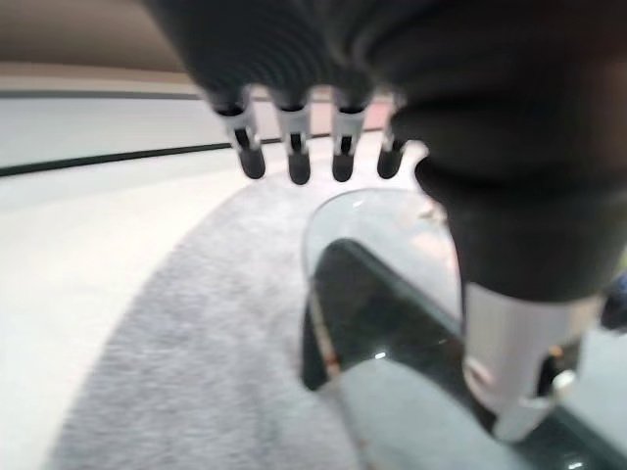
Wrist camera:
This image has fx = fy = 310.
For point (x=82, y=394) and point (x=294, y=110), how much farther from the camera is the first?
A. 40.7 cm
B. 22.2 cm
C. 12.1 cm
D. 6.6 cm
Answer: A. 40.7 cm
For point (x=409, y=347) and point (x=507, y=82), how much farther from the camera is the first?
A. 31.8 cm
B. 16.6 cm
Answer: A. 31.8 cm
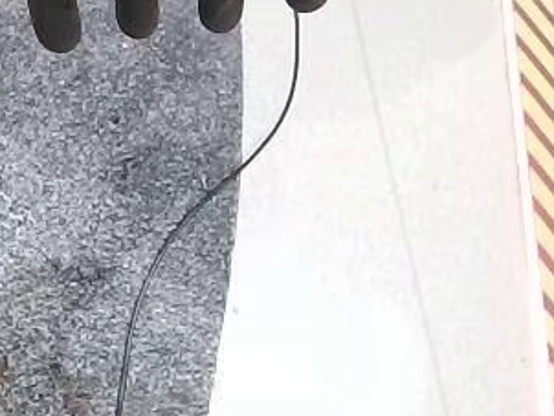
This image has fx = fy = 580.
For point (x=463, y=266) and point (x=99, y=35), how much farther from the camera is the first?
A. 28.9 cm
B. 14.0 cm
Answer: B. 14.0 cm
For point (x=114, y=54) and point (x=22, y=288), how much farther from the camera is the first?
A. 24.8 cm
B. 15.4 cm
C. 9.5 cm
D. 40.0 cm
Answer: C. 9.5 cm
